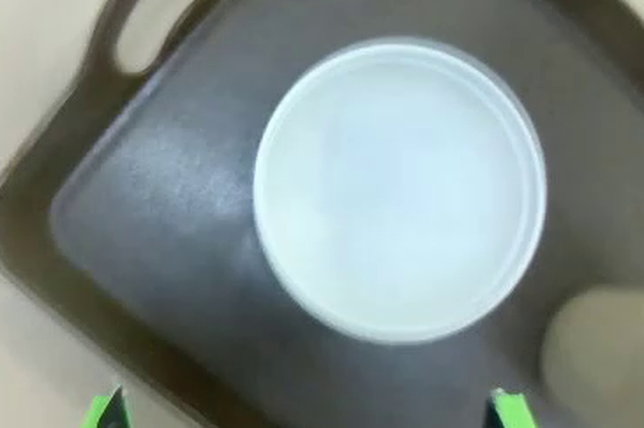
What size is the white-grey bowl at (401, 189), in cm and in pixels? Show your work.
Real size ≈ 11.5 cm
Edge pixels: (399, 39), (399, 342)
Apparent size = 342 − 39 = 303 px
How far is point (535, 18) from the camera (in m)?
0.29
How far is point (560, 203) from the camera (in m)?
0.30
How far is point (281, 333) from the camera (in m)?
0.28
